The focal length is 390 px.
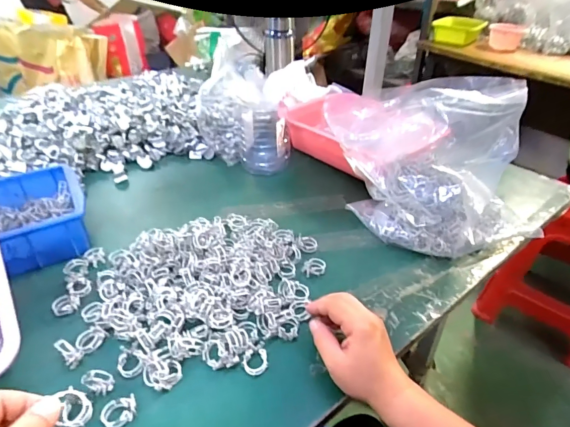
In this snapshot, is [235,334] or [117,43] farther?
[117,43]

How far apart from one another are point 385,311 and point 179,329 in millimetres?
241

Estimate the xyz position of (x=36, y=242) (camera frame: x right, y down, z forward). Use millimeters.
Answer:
(-330, 38, 525)

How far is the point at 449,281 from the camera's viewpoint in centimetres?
50.3

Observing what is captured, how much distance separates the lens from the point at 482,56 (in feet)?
4.666

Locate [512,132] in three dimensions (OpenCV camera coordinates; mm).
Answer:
(325, -116, 541)

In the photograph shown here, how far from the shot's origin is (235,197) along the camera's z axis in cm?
78.1

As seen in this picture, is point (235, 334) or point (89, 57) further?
point (89, 57)

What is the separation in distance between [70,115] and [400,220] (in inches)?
27.48

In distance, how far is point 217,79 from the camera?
76.6 cm

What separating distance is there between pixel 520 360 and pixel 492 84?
3.171 feet

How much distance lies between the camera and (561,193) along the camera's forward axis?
646 mm

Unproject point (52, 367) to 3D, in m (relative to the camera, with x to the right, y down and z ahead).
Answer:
(-0.246, 0.163, 0.417)

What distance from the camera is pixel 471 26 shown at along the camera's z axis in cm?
153.0

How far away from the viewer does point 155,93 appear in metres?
0.917

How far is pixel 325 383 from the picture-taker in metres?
0.393

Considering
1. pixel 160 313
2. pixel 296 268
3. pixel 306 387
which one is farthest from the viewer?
pixel 296 268

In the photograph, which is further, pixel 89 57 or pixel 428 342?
pixel 89 57

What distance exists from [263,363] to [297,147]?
487 millimetres

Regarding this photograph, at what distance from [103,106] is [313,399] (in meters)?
0.772

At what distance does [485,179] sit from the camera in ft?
1.822

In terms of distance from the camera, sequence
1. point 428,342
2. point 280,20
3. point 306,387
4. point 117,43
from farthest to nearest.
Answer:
point 117,43 > point 428,342 > point 280,20 > point 306,387

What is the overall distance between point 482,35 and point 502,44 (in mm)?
105
